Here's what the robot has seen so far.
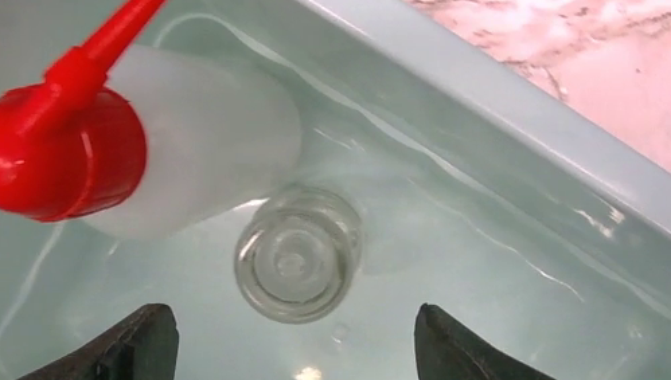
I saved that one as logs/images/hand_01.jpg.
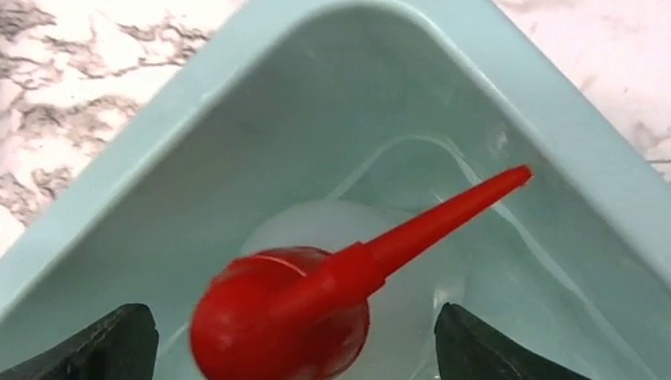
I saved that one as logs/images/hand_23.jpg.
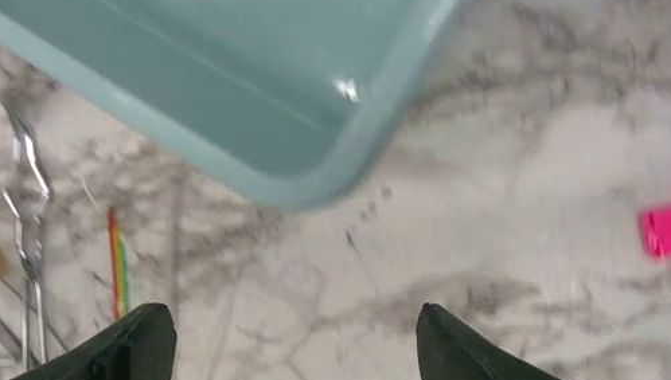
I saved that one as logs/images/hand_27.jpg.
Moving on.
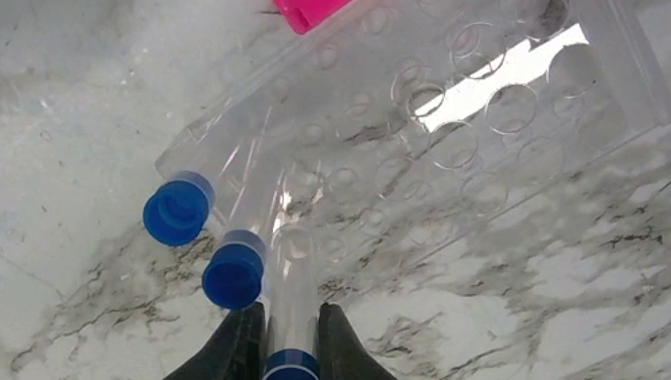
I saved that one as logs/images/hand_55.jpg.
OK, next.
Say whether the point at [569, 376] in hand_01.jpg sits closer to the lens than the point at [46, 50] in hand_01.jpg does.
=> No.
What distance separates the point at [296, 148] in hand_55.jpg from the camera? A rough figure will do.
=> About 208 millimetres.
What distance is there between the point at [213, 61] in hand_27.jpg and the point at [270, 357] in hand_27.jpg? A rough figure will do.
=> approx 188 millimetres
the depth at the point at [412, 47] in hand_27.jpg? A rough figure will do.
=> About 190 millimetres from the camera.
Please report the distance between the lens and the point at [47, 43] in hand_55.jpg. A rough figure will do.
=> Somewhere near 194 millimetres.
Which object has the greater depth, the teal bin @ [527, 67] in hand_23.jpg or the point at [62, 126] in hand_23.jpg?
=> Probably the point at [62, 126] in hand_23.jpg.
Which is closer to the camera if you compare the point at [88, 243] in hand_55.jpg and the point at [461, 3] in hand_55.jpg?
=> The nearer one is the point at [461, 3] in hand_55.jpg.
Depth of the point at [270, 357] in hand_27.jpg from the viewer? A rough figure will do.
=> 370 millimetres or so.
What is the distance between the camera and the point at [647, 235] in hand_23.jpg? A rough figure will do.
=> 98 millimetres, roughly.
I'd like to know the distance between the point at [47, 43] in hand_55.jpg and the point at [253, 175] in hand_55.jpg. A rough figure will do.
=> Best guess: 81 millimetres.
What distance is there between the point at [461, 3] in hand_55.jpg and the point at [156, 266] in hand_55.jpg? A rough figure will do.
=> Around 145 millimetres.
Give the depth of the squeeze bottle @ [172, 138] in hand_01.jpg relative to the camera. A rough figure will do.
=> Approximately 164 millimetres.
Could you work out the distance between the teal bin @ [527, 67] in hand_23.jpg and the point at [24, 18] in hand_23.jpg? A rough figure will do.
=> 297 millimetres
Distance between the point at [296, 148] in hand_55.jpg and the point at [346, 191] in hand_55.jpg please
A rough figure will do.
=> About 24 millimetres, straight-line.
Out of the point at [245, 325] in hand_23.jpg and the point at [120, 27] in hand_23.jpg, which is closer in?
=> The point at [245, 325] in hand_23.jpg, by the look of it.
